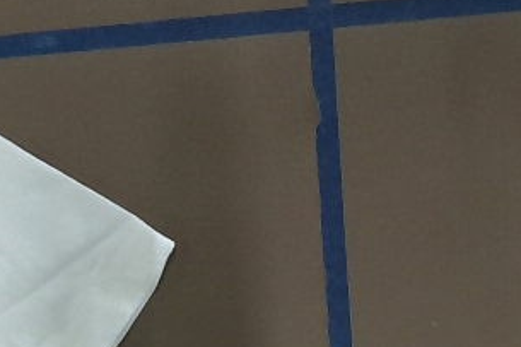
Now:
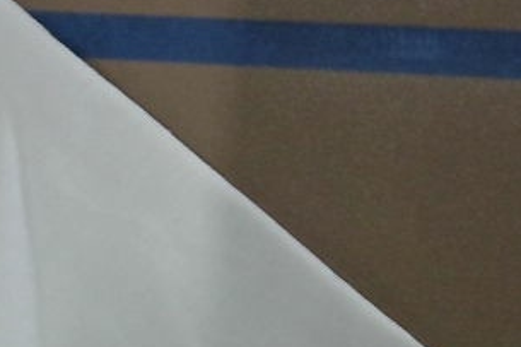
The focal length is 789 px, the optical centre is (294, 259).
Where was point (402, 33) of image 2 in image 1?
[39, 34]
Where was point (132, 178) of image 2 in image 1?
out of view
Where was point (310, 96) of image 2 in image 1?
[1, 71]
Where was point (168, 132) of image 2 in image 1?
out of view
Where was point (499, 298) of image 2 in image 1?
[102, 154]
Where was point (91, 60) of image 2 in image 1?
out of view
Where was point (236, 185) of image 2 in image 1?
out of view
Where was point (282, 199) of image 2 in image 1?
out of view
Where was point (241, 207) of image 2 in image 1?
out of view
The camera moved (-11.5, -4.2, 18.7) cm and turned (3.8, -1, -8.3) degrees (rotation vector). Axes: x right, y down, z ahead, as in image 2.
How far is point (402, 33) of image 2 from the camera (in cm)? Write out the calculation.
In image 1: (39, 34)
Lens distortion: small
Without the rotation = (39, 34) rotated by (-3.8, 1, 8.3) degrees = (89, 58)
Disparity in x = 89 - 402 = -313 px
Pixels from centre = 89 - 294 = -205 px
Depth = (focal length * move right - pixels from centre * move ahead) / disparity = (789 * (-11.5) - (-205) * 18.7) / (-313) = (-9073.5 - (-3833.5)) / (-313) = -5240 / (-313) = 16.7 cm
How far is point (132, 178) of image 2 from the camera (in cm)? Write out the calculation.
In image 1: out of view, so can't triangulate
Estimated depth ≈ 17.1 cm
